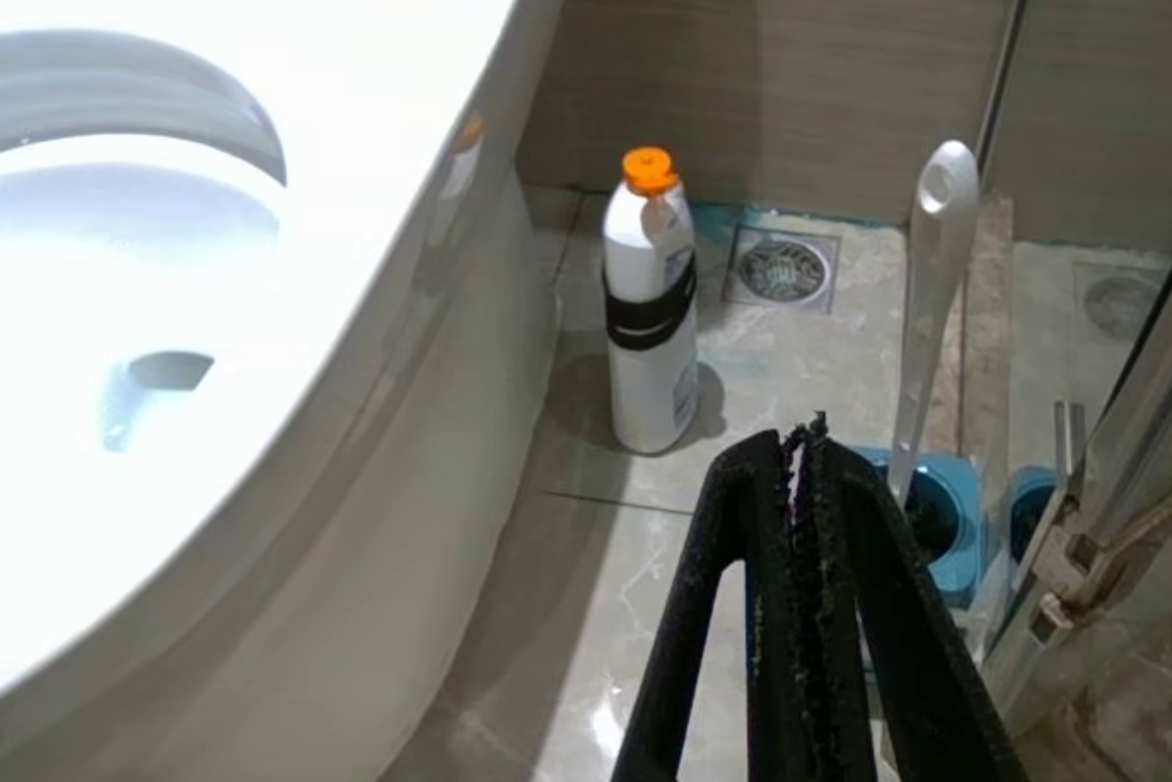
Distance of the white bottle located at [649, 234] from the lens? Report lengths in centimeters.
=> The distance from the camera to the white bottle located at [649, 234] is 72.8 cm.
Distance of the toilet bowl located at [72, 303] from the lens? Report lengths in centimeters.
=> The distance from the camera to the toilet bowl located at [72, 303] is 64.7 cm.
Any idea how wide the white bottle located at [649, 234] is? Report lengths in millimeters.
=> The white bottle located at [649, 234] is roughly 64 mm across.
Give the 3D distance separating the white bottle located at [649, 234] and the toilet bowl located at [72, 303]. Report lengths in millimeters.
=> The real-world distance between the white bottle located at [649, 234] and the toilet bowl located at [72, 303] is approximately 354 mm.
